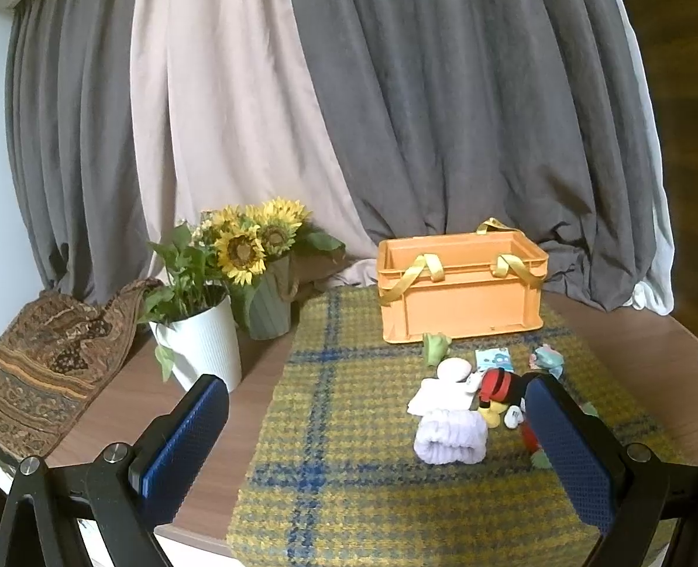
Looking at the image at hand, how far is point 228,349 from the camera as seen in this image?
539 millimetres

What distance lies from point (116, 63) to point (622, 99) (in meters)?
1.127

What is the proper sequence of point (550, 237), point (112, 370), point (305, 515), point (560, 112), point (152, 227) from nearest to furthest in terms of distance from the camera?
1. point (305, 515)
2. point (560, 112)
3. point (112, 370)
4. point (550, 237)
5. point (152, 227)

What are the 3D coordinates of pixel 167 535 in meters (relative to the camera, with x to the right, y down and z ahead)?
(-0.222, 0.298, 0.310)

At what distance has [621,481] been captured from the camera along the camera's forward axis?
0.170 feet

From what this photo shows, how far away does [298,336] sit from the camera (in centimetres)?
69.3

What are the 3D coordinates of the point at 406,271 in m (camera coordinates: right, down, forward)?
(0.088, -0.018, 0.552)

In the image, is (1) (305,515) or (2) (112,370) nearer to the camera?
(1) (305,515)

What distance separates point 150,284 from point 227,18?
25.85 inches

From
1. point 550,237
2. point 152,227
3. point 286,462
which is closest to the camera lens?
point 286,462

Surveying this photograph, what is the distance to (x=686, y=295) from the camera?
463mm

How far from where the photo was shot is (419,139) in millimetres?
672

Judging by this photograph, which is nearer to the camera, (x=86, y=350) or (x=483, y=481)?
(x=483, y=481)

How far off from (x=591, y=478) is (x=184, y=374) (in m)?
0.551

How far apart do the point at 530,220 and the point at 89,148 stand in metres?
1.089

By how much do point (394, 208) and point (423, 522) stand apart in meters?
0.598

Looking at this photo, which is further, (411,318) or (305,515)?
(411,318)

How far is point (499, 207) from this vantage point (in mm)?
708

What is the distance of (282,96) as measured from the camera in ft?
2.227

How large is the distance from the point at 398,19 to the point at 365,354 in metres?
0.638

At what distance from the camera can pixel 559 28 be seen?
0.473m

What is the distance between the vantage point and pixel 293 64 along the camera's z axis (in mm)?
682

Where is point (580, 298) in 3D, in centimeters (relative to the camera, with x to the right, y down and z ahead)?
(49.0, 3.4, 65.2)
